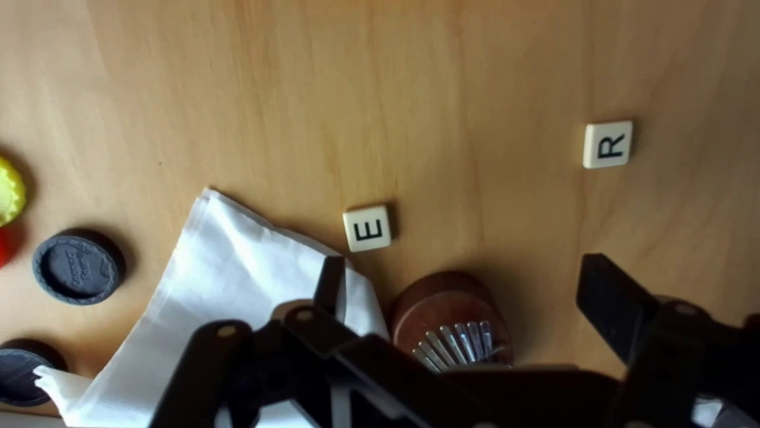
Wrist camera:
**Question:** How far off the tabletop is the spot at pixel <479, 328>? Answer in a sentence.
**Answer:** Measured up from the tabletop, the spot at pixel <479, 328> is at 0.022m.

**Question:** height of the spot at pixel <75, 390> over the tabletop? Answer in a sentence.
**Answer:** The spot at pixel <75, 390> is 0.033m above the tabletop.

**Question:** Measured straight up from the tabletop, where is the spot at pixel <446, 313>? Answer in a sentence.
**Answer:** Relative to the tabletop, the height of the spot at pixel <446, 313> is 0.020m.

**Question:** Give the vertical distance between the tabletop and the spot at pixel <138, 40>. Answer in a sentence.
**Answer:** Relative to the tabletop, the height of the spot at pixel <138, 40> is 0.000m.

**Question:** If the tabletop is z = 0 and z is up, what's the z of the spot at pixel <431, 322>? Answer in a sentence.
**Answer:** Relative to the tabletop, the height of the spot at pixel <431, 322> is 0.020m.

